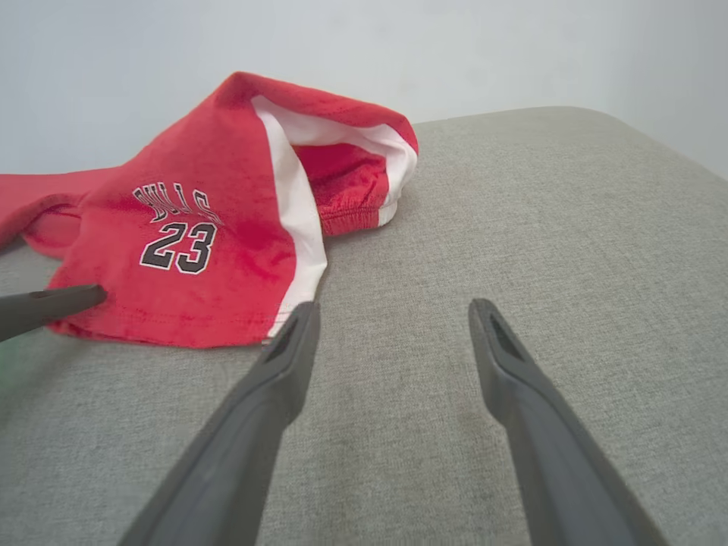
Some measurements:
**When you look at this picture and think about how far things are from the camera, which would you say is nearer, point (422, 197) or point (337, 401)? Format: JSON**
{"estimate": "point (337, 401)"}

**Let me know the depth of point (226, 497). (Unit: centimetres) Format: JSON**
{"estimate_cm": 5.9}

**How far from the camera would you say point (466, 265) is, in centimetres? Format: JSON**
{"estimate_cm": 21.1}

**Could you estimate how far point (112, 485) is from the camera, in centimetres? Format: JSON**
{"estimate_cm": 15.2}

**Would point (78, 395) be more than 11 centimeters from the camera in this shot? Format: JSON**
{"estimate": true}

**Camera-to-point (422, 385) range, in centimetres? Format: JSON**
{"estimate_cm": 16.1}

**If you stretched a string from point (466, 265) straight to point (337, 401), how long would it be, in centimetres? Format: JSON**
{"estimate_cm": 10.6}

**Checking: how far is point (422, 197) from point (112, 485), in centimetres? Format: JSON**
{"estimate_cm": 23.6}

